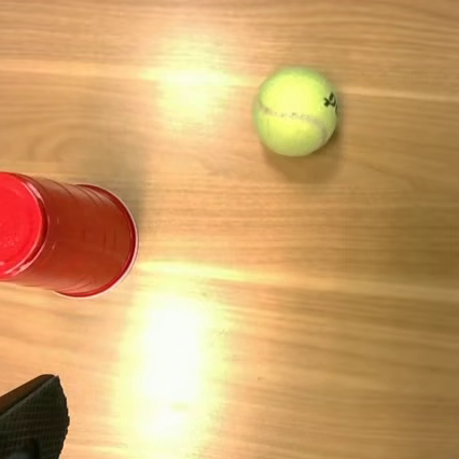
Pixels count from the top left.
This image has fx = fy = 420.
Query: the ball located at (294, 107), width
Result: Approximately 5.9 cm
